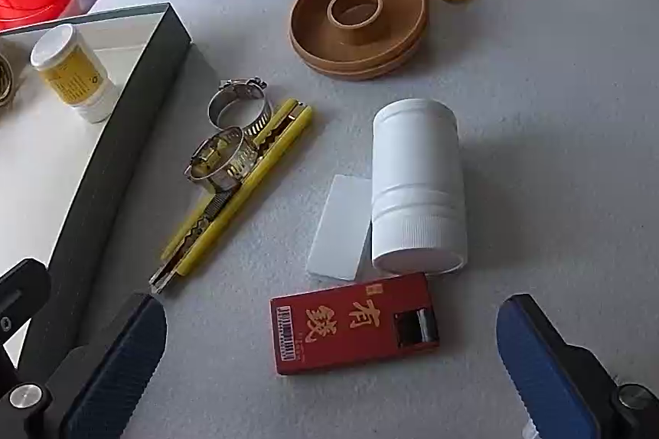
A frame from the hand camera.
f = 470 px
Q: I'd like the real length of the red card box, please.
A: 2.7 inches
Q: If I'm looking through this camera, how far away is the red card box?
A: 7.3 inches
